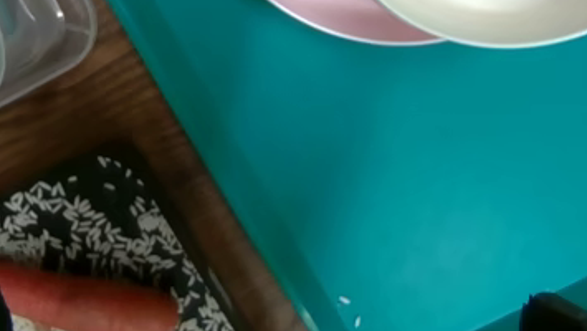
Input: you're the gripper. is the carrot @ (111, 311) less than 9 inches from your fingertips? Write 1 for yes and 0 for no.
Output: 1
